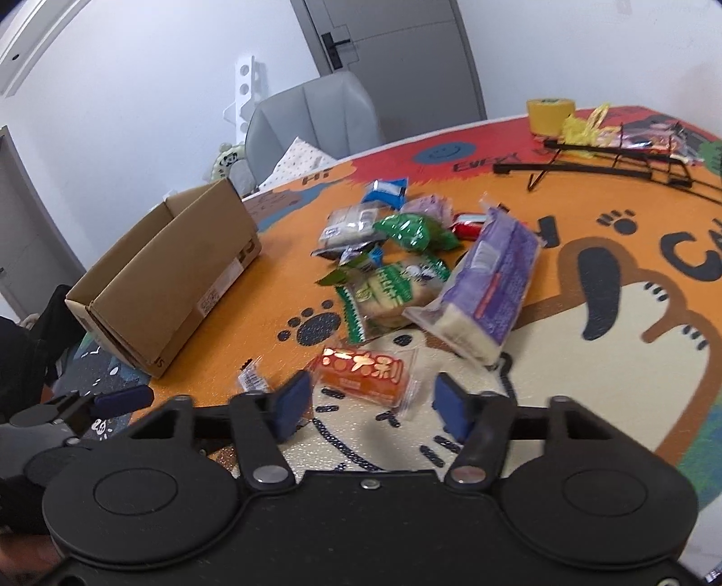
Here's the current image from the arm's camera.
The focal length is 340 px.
> How far from the camera would you say the cartoon table mat at (x=587, y=370) is, in centimeters? Leave out the unit.
16.2
> How far from the camera would you say the big purple-and-white pack at (x=488, y=280) is, in centimeters? Leave out the unit.
18.8
> How far from the camera would you say point (x=249, y=80) is, in centimeters? Leave out the unit.
153.3
> How far from the camera would you say the yellow tape roll at (x=548, y=115) is, in centimeters? Leave out the unit.
39.8
> How far from the camera would you say point (x=340, y=420) is, in centimeters? Leave out the unit.
19.3
> How far from the camera would you say the orange packet at (x=366, y=379) is, in centimeters? Leave out the unit.
18.5
> What's the distance from my viewpoint to the grey chair at (x=316, y=117), in centimeters? Leave out the unit.
103.3
